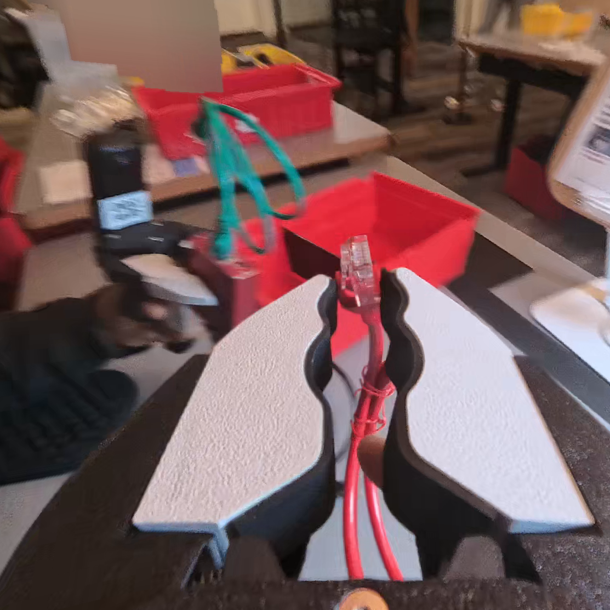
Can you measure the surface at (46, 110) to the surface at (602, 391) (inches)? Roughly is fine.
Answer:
approximately 62 in
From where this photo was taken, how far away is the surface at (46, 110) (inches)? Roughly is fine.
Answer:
approximately 55 in
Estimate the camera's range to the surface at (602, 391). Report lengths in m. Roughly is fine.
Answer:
approximately 0.44 m
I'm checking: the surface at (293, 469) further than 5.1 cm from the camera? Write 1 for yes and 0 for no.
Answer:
1
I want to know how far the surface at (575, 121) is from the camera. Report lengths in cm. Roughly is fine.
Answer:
approximately 46 cm
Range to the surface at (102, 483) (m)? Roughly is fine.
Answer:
approximately 0.07 m
